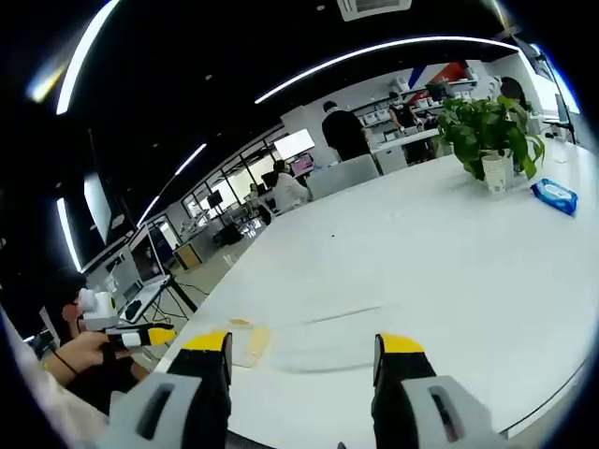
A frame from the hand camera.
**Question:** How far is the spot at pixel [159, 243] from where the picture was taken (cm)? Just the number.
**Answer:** 470.8

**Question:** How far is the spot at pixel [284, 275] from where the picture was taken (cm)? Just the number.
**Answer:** 56.1

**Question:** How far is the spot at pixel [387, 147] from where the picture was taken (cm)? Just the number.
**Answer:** 224.2

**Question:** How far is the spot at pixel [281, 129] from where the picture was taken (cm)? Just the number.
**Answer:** 422.7

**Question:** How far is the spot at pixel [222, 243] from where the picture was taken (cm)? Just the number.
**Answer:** 458.7

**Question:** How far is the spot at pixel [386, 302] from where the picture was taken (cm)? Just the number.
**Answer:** 30.0

